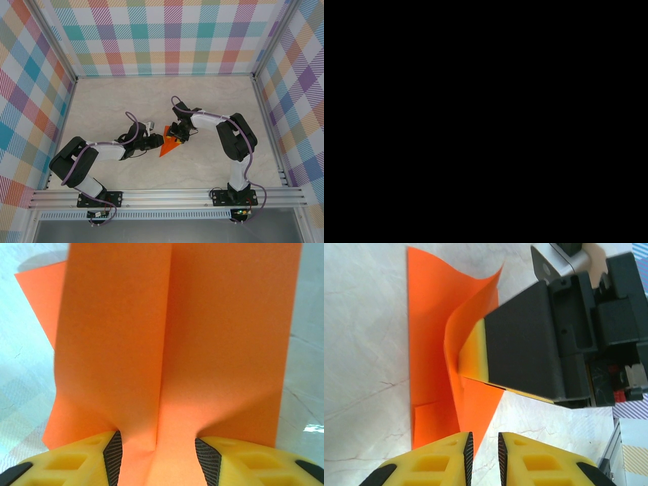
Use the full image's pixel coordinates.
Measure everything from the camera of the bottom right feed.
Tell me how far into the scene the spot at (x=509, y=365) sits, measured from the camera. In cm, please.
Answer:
approximately 10.2 centimetres
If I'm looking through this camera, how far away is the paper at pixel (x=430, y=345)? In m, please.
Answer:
approximately 0.134 metres
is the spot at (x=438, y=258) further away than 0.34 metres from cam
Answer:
no
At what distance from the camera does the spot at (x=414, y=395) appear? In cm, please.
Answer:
approximately 12.3 centimetres
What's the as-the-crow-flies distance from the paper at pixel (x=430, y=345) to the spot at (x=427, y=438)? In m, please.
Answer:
approximately 0.061 metres
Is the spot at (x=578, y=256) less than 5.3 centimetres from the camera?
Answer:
no
